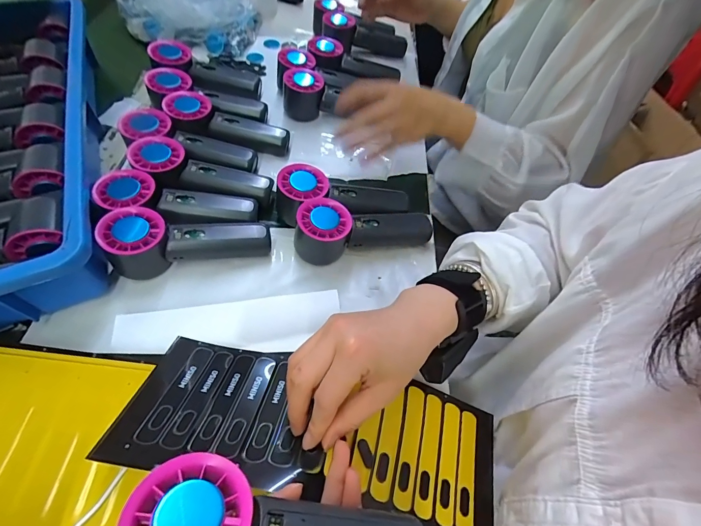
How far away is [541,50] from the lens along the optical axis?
1.442 feet

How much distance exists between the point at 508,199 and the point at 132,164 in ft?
1.50

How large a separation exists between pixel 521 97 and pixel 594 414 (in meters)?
0.44

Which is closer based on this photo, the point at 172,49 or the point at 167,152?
the point at 167,152

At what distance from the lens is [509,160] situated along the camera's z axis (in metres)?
0.46

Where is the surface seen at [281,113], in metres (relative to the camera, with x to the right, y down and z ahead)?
(-0.102, -0.222, 0.523)

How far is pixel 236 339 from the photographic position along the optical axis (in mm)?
337

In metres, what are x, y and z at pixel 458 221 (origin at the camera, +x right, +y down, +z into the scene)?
(0.206, -0.080, 0.674)

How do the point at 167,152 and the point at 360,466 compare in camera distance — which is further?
the point at 167,152

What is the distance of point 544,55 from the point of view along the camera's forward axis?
1.455 ft

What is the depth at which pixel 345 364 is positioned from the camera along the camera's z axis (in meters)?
0.23

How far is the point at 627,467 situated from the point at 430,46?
740 mm

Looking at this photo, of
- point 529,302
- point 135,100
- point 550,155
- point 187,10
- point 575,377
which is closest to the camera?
point 575,377

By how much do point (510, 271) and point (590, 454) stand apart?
141 mm

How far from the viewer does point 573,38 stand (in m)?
0.41

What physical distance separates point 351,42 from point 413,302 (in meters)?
0.56

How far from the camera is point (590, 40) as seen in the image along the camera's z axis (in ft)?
1.30

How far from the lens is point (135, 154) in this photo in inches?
15.34

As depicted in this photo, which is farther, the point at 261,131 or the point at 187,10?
the point at 187,10

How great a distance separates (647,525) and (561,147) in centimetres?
42.4

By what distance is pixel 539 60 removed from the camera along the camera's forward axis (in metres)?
0.45

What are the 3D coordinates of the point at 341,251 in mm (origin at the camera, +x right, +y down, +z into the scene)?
(-10, -13, 398)

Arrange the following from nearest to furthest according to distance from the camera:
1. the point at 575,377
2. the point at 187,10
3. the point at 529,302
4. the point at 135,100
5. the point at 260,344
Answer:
the point at 575,377 → the point at 529,302 → the point at 260,344 → the point at 135,100 → the point at 187,10
